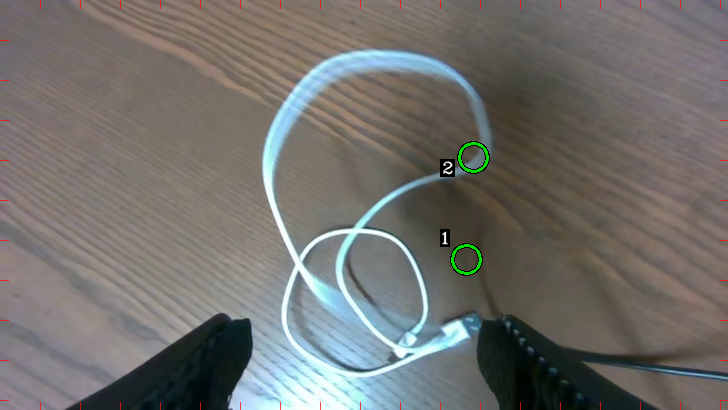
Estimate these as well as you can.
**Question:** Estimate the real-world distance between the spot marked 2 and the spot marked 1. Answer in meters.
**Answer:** 0.074 m.

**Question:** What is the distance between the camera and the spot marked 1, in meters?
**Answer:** 0.258 m.

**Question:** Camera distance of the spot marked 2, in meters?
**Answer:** 0.270 m.

